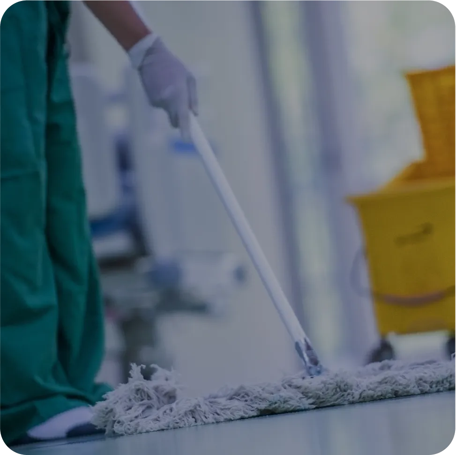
Q1. Length of the white latex glove @ [166, 82] (longest side)? I need it in feet. Answer in a sentence.
A1. At full length, the white latex glove @ [166, 82] measures close to 0.7 feet.

Q2. the white latex glove @ [166, 82] how wide
I need it in feet. Answer in a sentence.
A2. To grasp the white latex glove @ [166, 82], the gripper must open about 0.3 feet.

Q3. Straight-line distance, the yellow mop bucket @ [418, 221] to the flat mop head @ [262, 398]? I need it in feet. Answer in a sentence.
A3. The estimated distance from the flat mop head @ [262, 398] to the yellow mop bucket @ [418, 221] is 3.3 feet.

Q4. Camera distance of the yellow mop bucket @ [418, 221]? I need it in feet. Answer in a sentence.
A4. In this image, the depth of the yellow mop bucket @ [418, 221] is roughly 8.9 feet.

